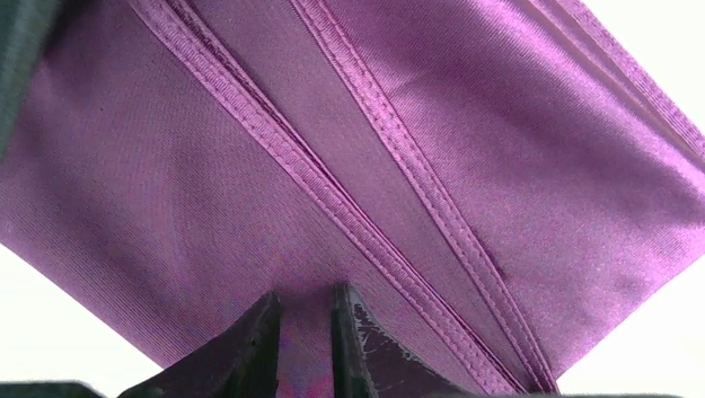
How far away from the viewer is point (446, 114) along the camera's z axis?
0.436 ft

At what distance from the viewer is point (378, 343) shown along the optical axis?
0.101 m

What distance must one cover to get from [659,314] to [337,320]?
11.1 centimetres

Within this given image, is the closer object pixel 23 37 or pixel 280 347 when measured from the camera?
pixel 23 37

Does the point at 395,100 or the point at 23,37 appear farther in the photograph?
the point at 395,100

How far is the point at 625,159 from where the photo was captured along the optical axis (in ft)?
0.433

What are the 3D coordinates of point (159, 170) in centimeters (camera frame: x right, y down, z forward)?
(-5.4, -0.8, 13.5)

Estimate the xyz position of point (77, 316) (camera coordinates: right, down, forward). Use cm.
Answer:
(-8.7, 3.7, 14.9)

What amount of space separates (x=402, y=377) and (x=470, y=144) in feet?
0.242

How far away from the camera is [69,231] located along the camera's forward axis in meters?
0.138

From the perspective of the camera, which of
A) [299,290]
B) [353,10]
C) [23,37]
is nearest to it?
[23,37]

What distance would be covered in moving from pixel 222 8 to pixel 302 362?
0.108 m

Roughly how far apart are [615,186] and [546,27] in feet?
0.158

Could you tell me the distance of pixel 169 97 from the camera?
12.9cm

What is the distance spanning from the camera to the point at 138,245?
14.1 centimetres

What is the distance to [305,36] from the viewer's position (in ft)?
0.414

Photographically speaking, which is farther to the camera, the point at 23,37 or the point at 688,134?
the point at 688,134

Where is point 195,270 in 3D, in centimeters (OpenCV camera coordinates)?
(-4.8, 2.1, 14.4)

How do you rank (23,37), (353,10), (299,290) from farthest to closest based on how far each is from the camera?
1. (299,290)
2. (353,10)
3. (23,37)

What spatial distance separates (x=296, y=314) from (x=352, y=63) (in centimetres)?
7.7

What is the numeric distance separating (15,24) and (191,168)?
0.060 meters

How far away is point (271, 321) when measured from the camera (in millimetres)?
119

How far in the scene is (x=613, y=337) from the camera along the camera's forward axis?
0.540ft
